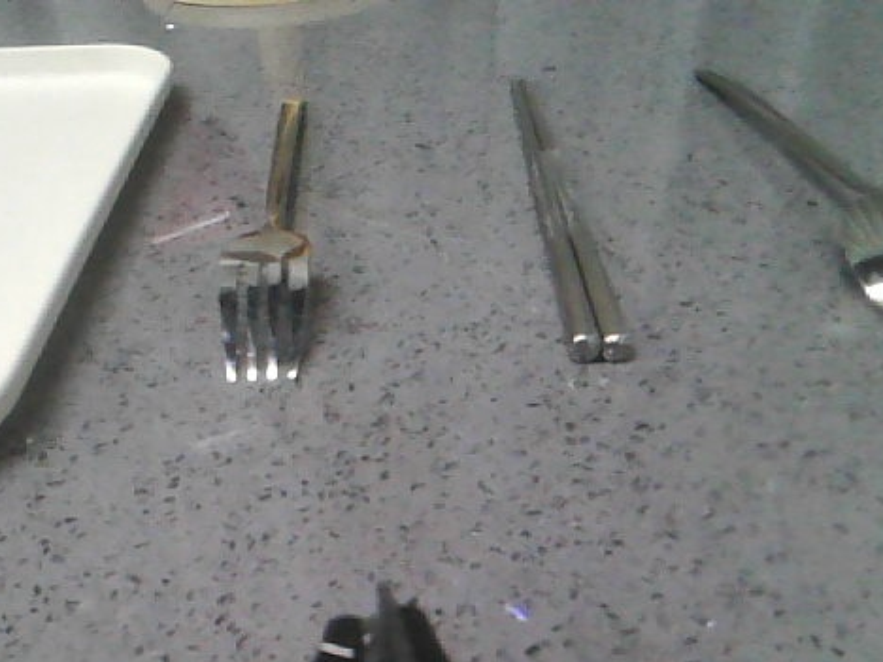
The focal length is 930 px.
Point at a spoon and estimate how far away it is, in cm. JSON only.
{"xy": [880, 217], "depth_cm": 25.1}
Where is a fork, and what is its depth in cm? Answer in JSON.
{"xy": [266, 264], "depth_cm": 22.6}
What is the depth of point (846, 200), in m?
0.272
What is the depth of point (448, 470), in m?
0.193
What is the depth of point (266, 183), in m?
0.303
